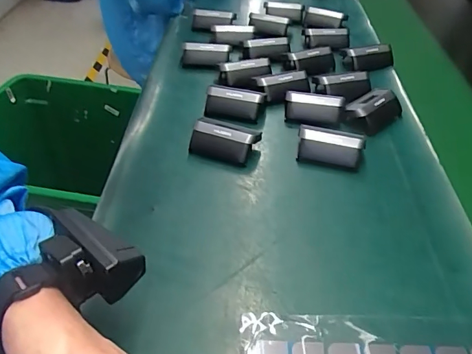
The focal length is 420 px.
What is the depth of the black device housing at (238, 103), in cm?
52.2
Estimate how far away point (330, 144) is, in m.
0.453
